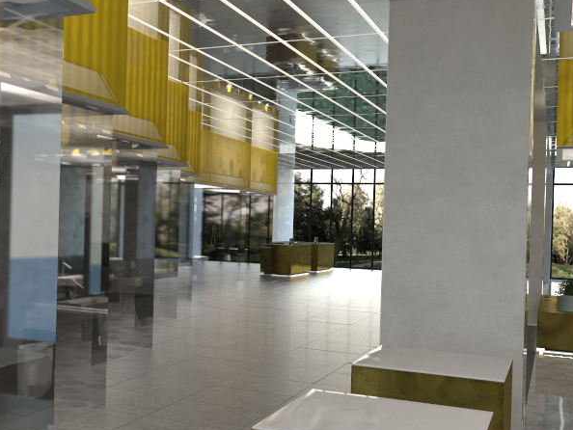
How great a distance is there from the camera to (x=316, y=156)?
42943 mm

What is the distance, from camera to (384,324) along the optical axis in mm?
11296

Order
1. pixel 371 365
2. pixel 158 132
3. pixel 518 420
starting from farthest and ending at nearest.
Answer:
pixel 158 132, pixel 518 420, pixel 371 365

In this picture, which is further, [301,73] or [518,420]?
[301,73]

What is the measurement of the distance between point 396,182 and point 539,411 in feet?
12.8

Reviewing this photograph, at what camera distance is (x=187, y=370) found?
13.6 metres

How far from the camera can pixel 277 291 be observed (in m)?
31.2

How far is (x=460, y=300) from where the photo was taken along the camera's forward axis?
1107 cm

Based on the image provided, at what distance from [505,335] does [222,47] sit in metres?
8.20

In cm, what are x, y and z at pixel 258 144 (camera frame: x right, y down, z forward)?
(-126, -305, 3648)

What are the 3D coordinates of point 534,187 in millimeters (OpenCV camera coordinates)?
(6241, -711, 24230)

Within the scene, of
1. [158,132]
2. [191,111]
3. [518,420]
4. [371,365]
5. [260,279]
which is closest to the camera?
[371,365]

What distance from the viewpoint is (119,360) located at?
556 inches

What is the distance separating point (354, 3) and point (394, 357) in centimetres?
676

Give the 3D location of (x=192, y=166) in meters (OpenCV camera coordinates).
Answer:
(-2.84, -1.50, 25.49)

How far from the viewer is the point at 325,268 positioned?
156 ft

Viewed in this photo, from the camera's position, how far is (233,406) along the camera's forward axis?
442 inches

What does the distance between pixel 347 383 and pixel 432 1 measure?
5.89m

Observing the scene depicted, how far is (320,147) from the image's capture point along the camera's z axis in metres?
38.2

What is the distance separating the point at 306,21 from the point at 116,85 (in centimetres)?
502

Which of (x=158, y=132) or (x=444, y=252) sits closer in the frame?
(x=444, y=252)

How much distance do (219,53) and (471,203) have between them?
7.60 m

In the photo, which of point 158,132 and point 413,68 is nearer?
point 413,68
